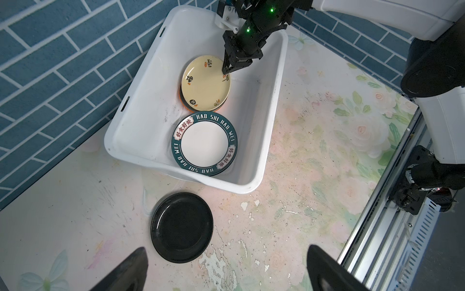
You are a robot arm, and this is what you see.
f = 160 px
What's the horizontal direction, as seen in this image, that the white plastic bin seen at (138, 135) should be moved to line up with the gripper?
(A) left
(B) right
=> (B) right
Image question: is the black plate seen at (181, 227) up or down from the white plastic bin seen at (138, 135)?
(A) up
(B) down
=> (B) down
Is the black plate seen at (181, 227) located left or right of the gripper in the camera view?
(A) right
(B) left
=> (B) left
